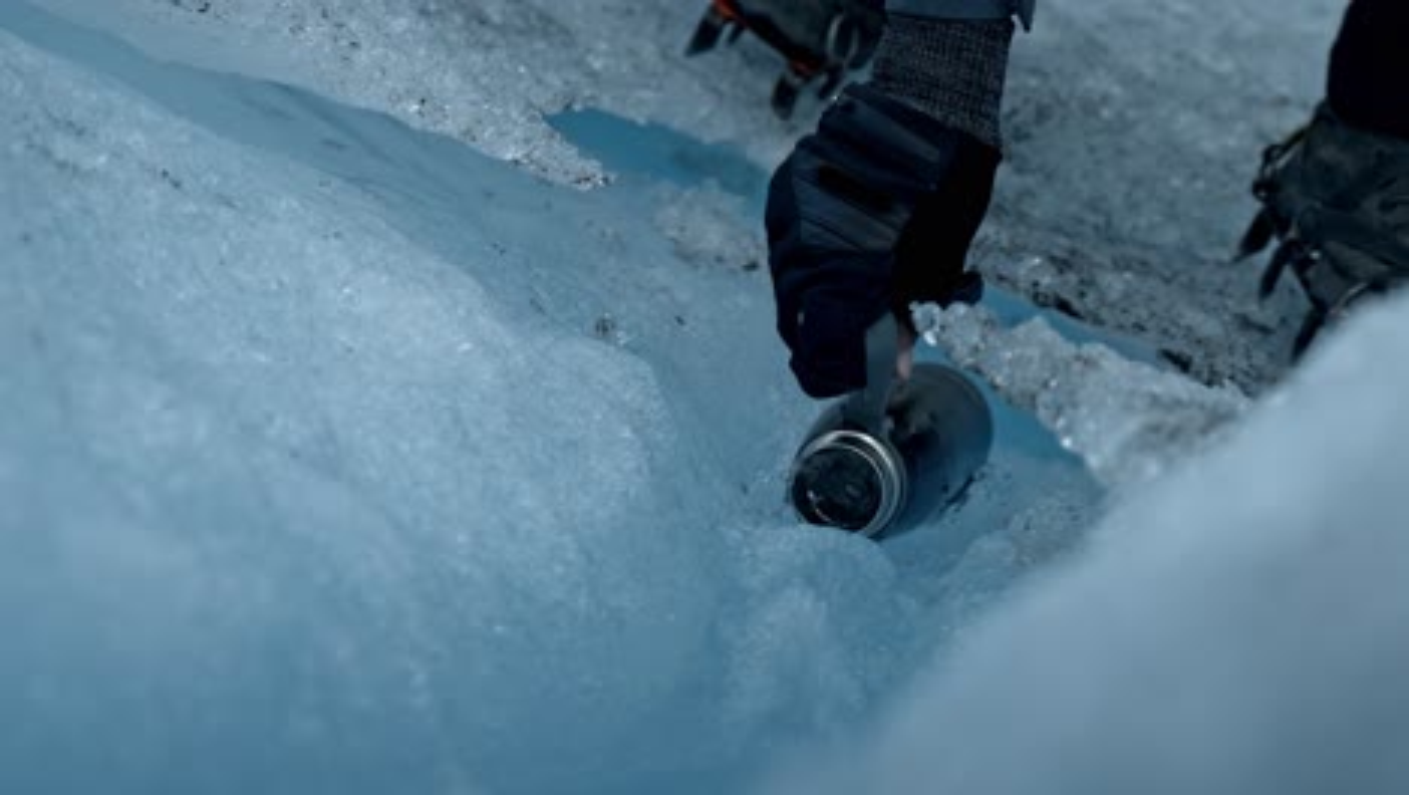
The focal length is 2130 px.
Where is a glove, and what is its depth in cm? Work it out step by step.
Location: (883, 203)
Opposite edges: (799, 383), (973, 22)
Size in the image = sqrt((973 - 799)^2 + (383 - 22)^2) = 401 px
Real size: about 20.5 cm
Distance from the camera = focal length * real size / size in the image = 2130 * 20.5 / 401 = 108.9 cm
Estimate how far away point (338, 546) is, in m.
0.943
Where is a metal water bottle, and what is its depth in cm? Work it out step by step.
Location: (892, 447)
Opposite edges: (802, 519), (967, 380)
Size in the image = sqrt((967 - 802)^2 + (519 - 380)^2) = 216 px
Real size: about 11.2 cm
Distance from the camera = focal length * real size / size in the image = 2130 * 11.2 / 216 = 110.4 cm
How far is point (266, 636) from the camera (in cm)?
89.9
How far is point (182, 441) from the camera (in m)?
0.929
